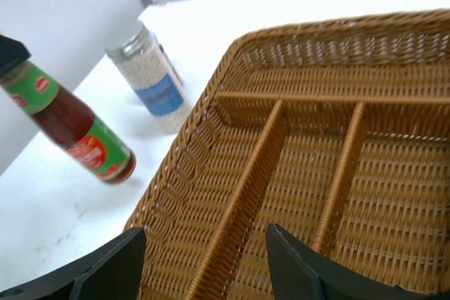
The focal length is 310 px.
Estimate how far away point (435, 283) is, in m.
0.240
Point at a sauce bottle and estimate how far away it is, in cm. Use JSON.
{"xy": [64, 118], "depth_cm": 30.3}
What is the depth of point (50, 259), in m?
0.431
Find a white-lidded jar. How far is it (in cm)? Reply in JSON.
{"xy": [133, 50], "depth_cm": 36.3}
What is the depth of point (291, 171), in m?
0.348
